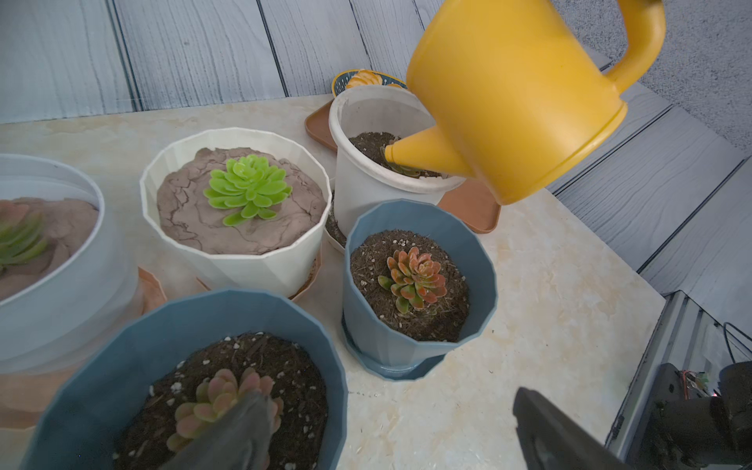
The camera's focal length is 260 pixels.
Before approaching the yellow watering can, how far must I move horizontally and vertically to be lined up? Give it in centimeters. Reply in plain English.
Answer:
Translate 7.6cm right and 9.4cm up.
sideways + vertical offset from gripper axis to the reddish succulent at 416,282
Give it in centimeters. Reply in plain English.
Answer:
Go 2.9cm right and 4.5cm down.
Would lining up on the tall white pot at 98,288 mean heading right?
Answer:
No
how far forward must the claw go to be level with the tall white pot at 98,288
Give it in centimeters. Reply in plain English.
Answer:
8.4cm ahead.
